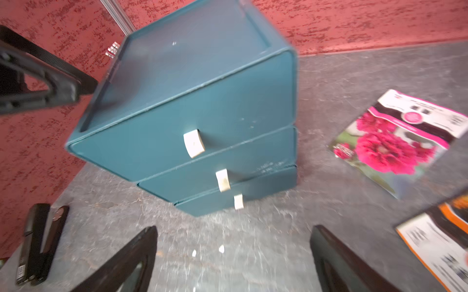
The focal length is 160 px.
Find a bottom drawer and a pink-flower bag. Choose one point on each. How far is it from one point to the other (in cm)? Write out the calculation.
Bottom drawer: at (264, 186), depth ≈ 24.5 cm
Pink-flower bag: at (392, 143), depth ≈ 26.0 cm
Gap in the image plane ≈ 21.6 cm
Depth gap = 26.0 - 24.5 = 1.5 cm
Total distance = √(gap in the image plane² + depth gap²) = √(21.6² + 1.5²) = 21.7 cm
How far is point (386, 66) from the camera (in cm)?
34.5
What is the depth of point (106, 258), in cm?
32.0
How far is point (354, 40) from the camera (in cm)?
41.4
